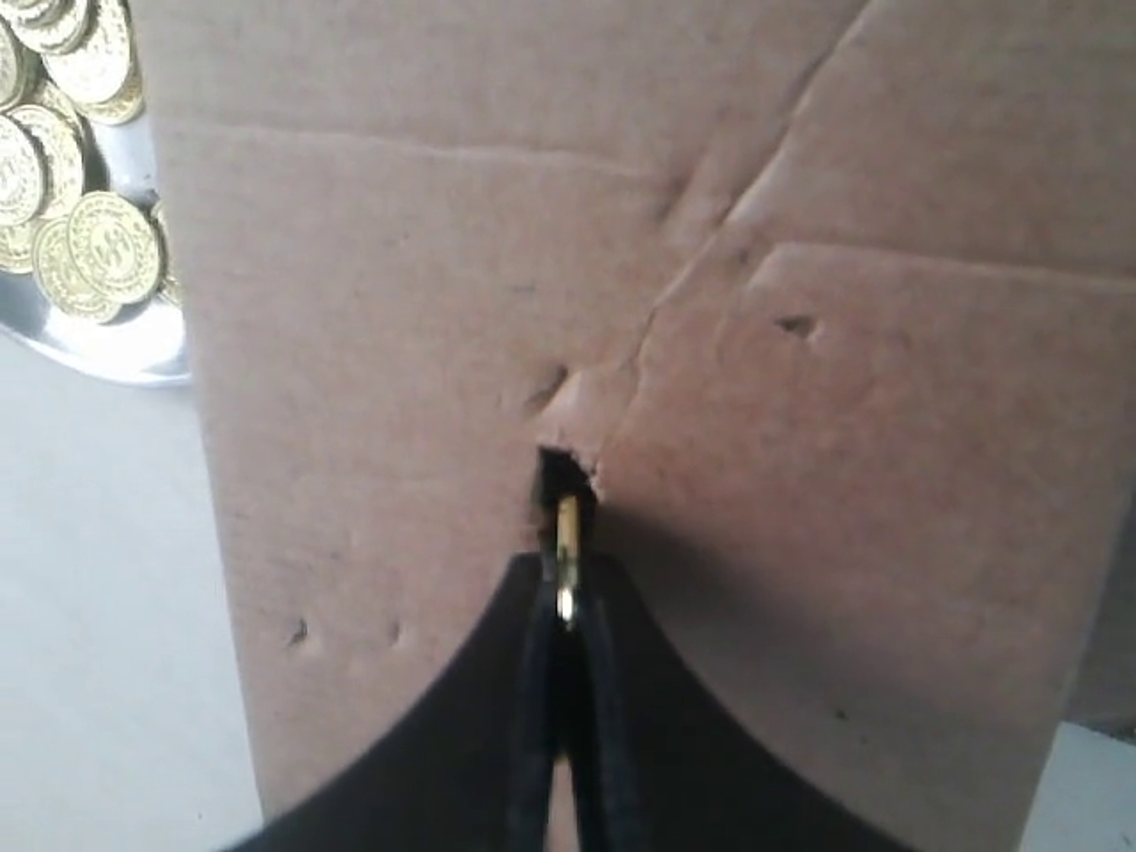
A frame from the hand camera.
- Can the hand, opened 7 centimetres, get around the gold coin seen at <112, 240>?
= Yes.
